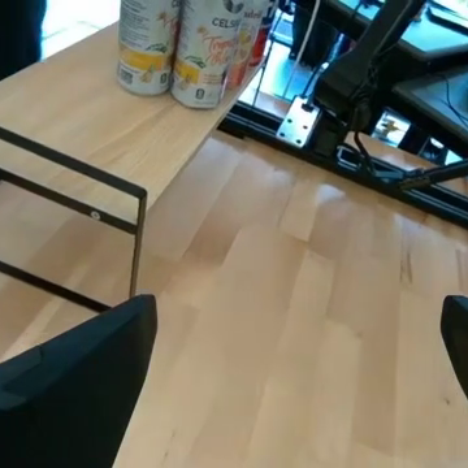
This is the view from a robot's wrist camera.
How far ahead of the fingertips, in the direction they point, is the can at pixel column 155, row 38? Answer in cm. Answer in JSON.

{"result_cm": 35.0}

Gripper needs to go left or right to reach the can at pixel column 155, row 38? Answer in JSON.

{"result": "left"}

